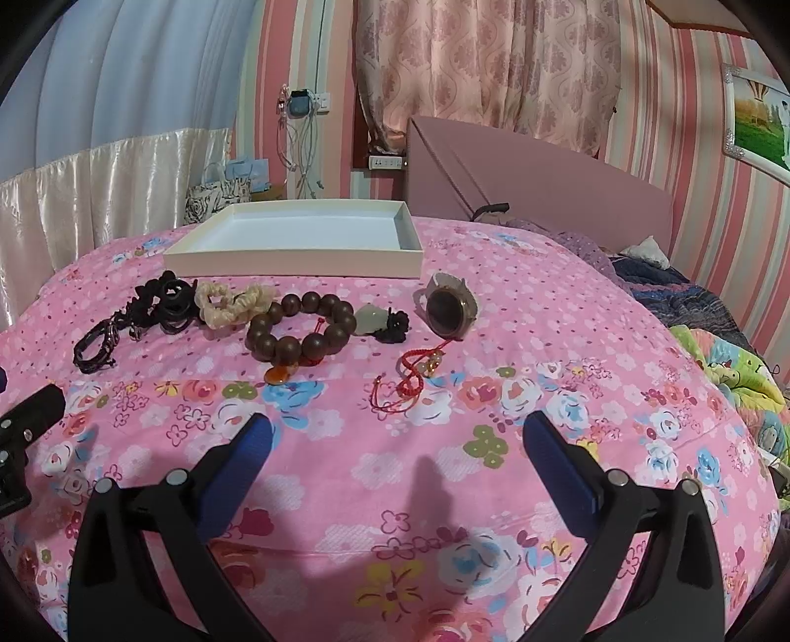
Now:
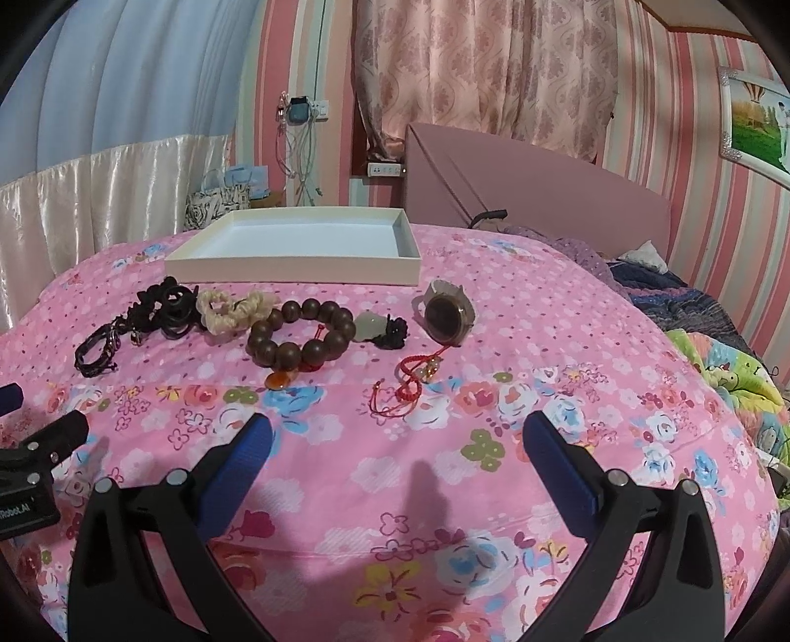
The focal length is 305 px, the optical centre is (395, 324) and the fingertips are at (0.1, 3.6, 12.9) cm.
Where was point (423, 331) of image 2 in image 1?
[425, 325]
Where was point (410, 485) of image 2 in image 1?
[411, 482]
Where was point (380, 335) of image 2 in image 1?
[381, 328]
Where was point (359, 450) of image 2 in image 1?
[360, 446]
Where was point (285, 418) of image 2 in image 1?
[285, 413]
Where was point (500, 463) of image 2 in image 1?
[503, 460]
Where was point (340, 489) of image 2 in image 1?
[341, 486]
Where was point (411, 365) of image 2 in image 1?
[412, 359]
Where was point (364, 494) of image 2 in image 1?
[365, 490]
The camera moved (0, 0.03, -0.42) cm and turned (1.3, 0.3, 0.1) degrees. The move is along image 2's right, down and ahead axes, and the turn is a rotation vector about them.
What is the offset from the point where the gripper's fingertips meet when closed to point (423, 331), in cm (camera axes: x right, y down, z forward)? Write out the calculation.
Same point in image 1: (425, 325)
Lens distortion: small
Without the rotation = (425, 325) rotated by (-1.3, -0.3, -0.1) degrees = (423, 332)
Shift in y = 332 - 331 = 1 px, too small to triangulate
Depth by eye ~ 29.1 cm
Right of the camera = (x - centre x) * depth / focal length = (423 - 395) * 29.1 / 305 = 2.7 cm
Down from the camera = (y - centre y) * depth / focal length = (331 - 324) * 29.1 / 305 = 0.7 cm
Offset = (right, down, depth) - fingertips = (2.7, 0.7, 29.1) - (0.1, 3.6, 12.9) = (2.6, -2.9, 16.2) cm
Would the fingertips close on that exact spot? no
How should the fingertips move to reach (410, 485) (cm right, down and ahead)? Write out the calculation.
Same point in image 1: (411, 482)
Lens distortion: too large to triangulate
Depth by eye ~ 15.5 cm
Right of the camera ~ 0.8 cm
Down from the camera ~ 9.1 cm
Offset = (right, down, depth) - fingertips = (0.8, 9.1, 15.5) - (0.1, 3.6, 12.9) = (0.7, 5.5, 2.6) cm
Would the fingertips close on that exact spot? no
